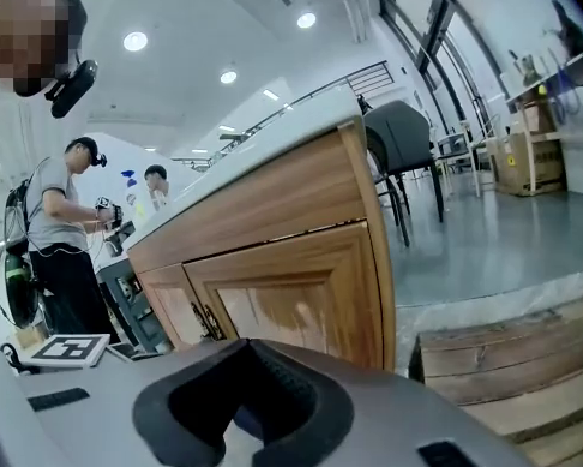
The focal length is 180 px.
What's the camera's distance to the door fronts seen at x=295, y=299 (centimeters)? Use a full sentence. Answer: The depth of the door fronts seen at x=295, y=299 is 19.9 cm.
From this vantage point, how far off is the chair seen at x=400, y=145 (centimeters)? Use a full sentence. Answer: In this image, the depth of the chair seen at x=400, y=145 is roughly 110.3 cm.
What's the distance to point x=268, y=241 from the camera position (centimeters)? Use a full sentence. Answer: Point x=268, y=241 has a depth from the camera of 18.9 cm.
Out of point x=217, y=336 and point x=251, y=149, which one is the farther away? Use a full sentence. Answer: Of the pair point x=217, y=336 and point x=251, y=149, the one farther out is point x=217, y=336.
